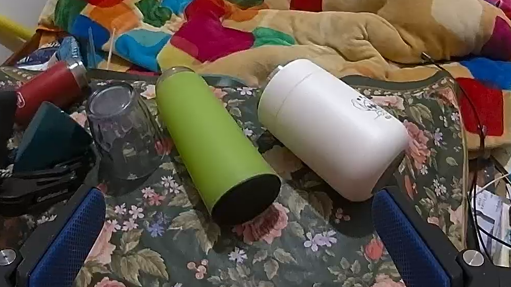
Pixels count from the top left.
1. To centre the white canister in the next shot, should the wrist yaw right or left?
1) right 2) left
1
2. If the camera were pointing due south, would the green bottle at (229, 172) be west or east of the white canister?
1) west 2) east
2
